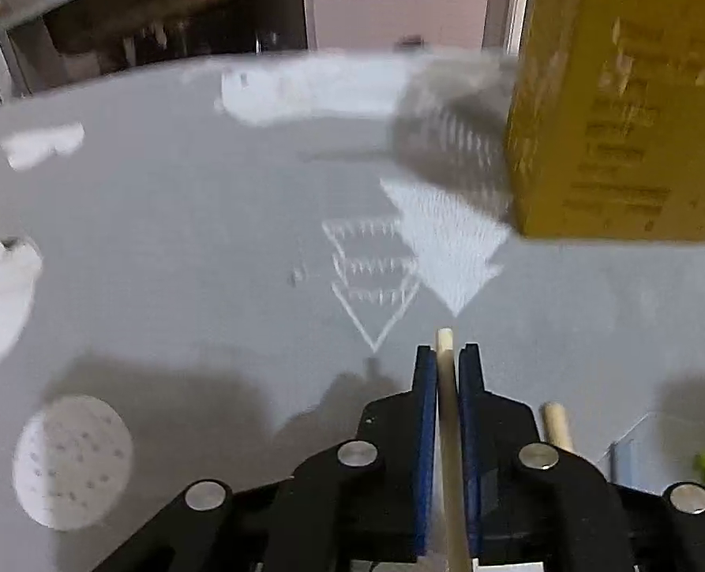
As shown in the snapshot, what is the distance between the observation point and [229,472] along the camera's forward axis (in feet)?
0.520

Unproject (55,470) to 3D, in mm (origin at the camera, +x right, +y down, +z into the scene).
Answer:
(-121, 74, 158)

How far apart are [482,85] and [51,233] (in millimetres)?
266

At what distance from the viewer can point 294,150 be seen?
25.1 centimetres

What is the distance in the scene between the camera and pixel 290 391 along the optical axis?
17.5cm

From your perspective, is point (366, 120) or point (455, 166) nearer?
point (455, 166)

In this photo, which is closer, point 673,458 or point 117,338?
point 673,458

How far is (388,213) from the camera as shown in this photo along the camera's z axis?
221 millimetres

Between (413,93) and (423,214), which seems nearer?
(423,214)

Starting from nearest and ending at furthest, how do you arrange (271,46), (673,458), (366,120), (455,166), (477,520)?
1. (477,520)
2. (673,458)
3. (455,166)
4. (366,120)
5. (271,46)

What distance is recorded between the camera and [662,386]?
6.29 inches

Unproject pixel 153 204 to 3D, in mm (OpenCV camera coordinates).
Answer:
(-105, -39, 237)

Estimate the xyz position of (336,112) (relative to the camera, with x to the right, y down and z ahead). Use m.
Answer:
(-0.011, -0.098, 0.268)

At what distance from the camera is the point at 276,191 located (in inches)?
9.23

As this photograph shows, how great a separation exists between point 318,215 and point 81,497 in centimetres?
16.1

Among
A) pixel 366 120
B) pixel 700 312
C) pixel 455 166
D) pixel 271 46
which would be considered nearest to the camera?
pixel 700 312

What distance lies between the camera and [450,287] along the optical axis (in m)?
0.196

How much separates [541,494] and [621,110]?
148 mm

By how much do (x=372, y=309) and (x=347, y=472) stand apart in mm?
123

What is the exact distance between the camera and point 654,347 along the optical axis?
0.558 feet

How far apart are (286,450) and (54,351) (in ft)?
0.384

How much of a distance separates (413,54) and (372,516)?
11.96 inches

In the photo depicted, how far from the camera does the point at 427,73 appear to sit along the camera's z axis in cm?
28.2
